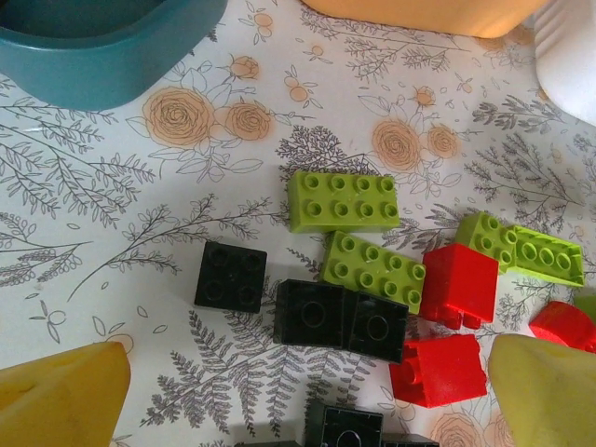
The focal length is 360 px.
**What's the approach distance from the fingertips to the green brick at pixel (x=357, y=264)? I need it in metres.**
0.110 metres or so.

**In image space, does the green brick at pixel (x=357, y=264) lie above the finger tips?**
Yes.

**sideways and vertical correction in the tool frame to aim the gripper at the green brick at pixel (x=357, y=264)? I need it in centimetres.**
You'd move 3.0 centimetres right and 4.1 centimetres down.

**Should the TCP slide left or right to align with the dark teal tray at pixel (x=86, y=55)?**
Easy: left.

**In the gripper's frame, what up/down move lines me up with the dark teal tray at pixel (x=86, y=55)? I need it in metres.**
Move the gripper 0.070 metres up.

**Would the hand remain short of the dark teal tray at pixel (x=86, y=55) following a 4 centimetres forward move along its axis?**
yes

